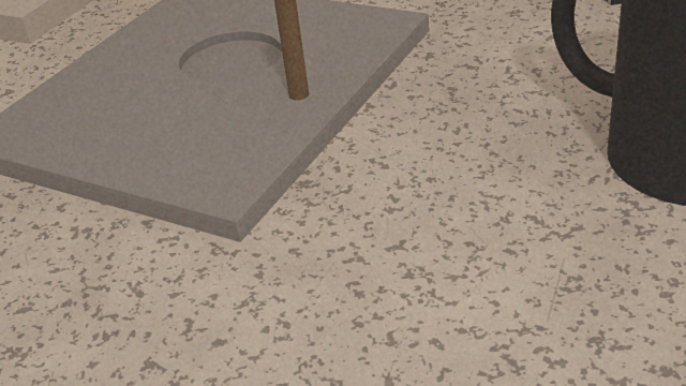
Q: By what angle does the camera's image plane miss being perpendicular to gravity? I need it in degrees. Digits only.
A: 53
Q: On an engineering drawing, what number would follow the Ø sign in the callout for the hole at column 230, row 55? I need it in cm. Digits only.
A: 5.4
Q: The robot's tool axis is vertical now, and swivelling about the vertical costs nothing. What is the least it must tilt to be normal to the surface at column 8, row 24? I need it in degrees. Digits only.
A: 90
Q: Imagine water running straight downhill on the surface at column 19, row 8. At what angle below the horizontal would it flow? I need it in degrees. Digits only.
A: 0
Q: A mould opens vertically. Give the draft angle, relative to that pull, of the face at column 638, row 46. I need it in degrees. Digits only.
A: 0
